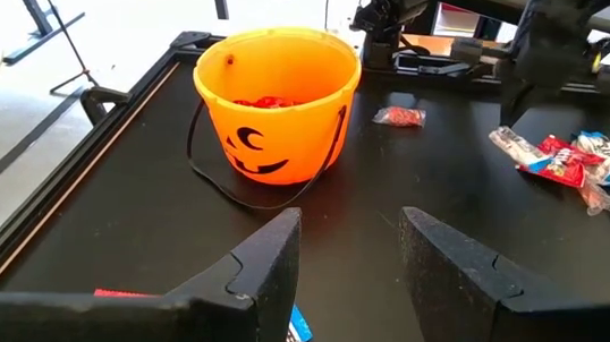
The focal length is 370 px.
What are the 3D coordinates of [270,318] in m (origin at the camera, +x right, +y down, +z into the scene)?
(-0.007, 0.029, 0.073)

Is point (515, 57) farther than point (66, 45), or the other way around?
point (66, 45)

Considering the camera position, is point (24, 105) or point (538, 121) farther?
point (24, 105)

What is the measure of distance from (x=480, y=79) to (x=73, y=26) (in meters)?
3.03

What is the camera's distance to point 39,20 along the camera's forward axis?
2521 mm

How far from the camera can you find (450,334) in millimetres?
72

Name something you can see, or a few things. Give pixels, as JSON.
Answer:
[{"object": "orange cup", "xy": [273, 103]}]

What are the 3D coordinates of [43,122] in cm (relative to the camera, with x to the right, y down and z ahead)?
(-136.5, -25.2, 189.4)

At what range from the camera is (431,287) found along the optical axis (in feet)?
0.26

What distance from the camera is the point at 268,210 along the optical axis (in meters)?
0.43

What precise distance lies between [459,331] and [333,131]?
0.33 meters

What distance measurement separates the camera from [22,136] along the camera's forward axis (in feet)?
5.97

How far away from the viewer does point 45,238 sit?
0.41m

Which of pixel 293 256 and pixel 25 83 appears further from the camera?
pixel 25 83

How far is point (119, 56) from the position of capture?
92.73 inches

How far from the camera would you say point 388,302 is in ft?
1.14

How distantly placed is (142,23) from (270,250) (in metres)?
3.07

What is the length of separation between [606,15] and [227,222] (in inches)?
28.04
